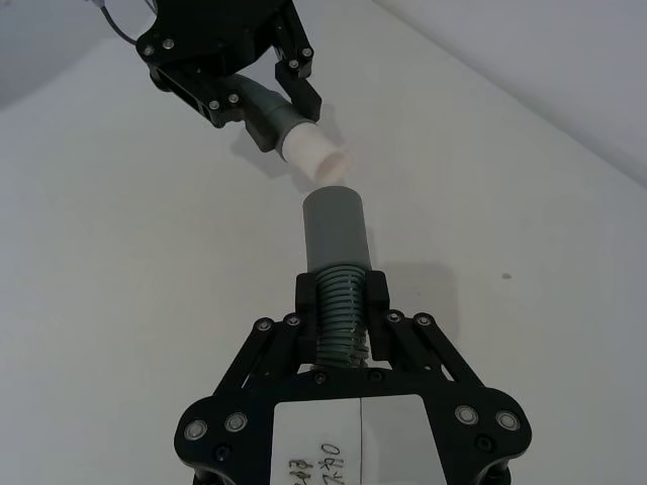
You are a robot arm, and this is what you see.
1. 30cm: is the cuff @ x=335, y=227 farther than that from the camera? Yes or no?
no
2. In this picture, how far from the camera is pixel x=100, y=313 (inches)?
9.8in
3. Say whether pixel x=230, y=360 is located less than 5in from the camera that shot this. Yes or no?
no
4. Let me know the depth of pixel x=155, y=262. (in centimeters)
26.9cm
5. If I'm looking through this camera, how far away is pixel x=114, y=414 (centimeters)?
21.2cm
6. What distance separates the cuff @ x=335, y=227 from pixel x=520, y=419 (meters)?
0.098m
